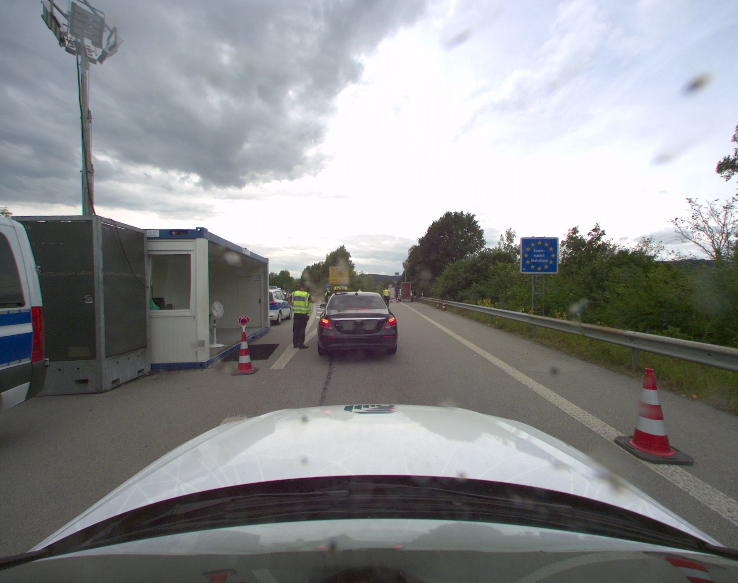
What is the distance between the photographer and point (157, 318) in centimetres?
613

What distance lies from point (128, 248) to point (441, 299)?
74.5ft

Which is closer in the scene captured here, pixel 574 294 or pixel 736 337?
pixel 736 337

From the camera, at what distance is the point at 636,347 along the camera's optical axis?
5586mm

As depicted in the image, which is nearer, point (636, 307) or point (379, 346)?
point (379, 346)

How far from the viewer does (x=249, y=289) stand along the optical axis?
475 inches

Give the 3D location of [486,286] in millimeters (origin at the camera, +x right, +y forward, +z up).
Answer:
(8179, 21710, 320)

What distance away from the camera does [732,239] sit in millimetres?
8852

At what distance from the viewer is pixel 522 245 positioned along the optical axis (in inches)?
513

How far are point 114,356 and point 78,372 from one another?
465 mm

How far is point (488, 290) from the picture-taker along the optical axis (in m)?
20.4

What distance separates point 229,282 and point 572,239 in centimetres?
1485

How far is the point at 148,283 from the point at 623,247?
1780 cm

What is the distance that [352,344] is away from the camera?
20.9 ft

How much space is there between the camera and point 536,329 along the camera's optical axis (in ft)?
31.9

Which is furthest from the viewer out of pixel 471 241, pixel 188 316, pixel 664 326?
pixel 471 241

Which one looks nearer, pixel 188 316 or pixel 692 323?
pixel 188 316

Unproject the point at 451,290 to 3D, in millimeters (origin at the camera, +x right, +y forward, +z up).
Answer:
(6582, 24862, 121)

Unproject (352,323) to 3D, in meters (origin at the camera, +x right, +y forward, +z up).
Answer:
(-0.34, 6.43, -0.66)

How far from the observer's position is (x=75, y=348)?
17.9ft

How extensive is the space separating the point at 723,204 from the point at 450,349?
31.7 feet

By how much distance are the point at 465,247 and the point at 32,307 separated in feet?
133

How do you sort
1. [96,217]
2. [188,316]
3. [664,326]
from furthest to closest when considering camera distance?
[664,326] → [188,316] → [96,217]
